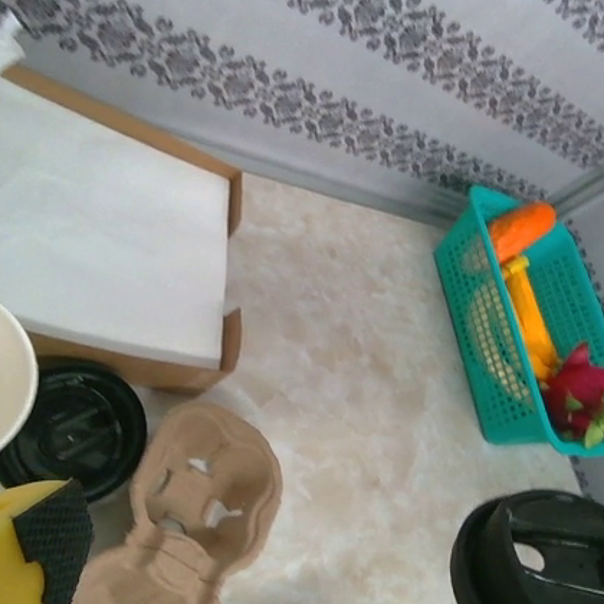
Which side of the lid located at (82, 433), left or right in the camera view, faces away from the brown cardboard cup carrier located at (207, 482)?
Left.

For the lid located at (82, 433) to have a smaller x coordinate than the brown cardboard cup carrier located at (207, 482), which way must the x-axis increase across the image: right or left?
Right.

